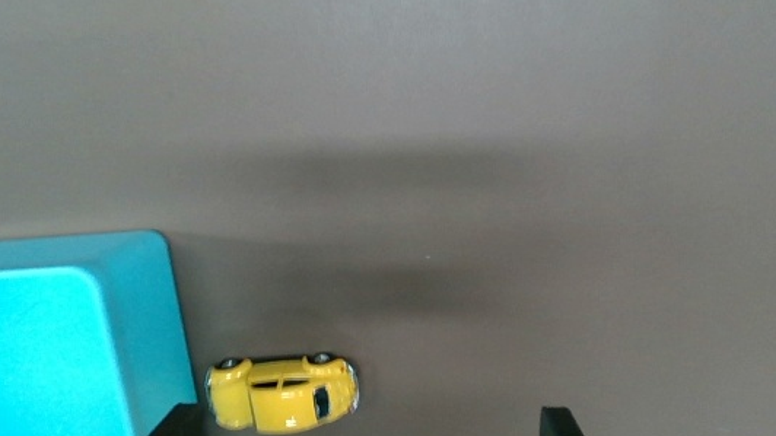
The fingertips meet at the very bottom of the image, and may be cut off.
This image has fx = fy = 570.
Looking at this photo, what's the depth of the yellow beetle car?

39.4 centimetres from the camera.

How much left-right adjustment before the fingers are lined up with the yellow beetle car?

Roughly 7.8 centimetres to the left for the yellow beetle car.

